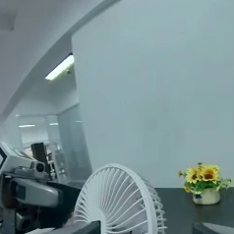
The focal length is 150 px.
The estimated distance from the fan located at (118, 231) to point (34, 224) is 0.19 m.
The segment joining point (233, 179) and point (155, 93) has a length of 0.62 m.
Point (34, 224) sits deeper in the scene than point (105, 187), by 0.08 m.
The straight-line distance between point (216, 106) and point (105, 187) is 0.71 m.
A string stretched from point (198, 210) to point (46, 157) would measure 2.08 m.
